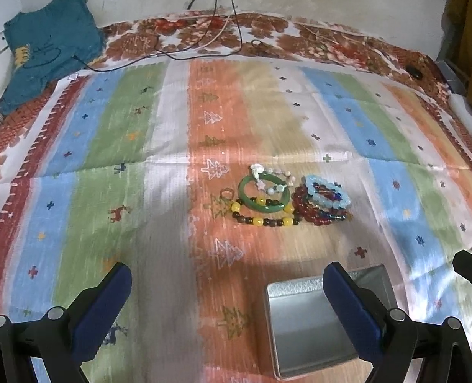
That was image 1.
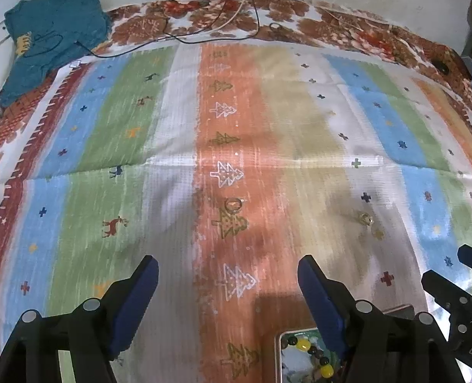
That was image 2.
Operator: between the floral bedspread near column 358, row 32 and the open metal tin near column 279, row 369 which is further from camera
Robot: floral bedspread
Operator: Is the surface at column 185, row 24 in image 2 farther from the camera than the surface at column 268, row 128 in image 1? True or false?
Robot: true
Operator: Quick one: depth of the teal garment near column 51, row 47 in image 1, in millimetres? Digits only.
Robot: 496
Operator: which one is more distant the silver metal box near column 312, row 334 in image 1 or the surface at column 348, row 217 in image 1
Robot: surface at column 348, row 217 in image 1
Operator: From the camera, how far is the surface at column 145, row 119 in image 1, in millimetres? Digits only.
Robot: 412
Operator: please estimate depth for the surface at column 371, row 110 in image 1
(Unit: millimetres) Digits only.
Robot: 522
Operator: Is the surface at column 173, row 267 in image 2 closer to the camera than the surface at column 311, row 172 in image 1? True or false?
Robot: true
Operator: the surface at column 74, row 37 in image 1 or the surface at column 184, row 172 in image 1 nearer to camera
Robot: surface at column 184, row 172 in image 1
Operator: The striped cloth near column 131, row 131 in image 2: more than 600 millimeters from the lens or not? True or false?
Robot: false
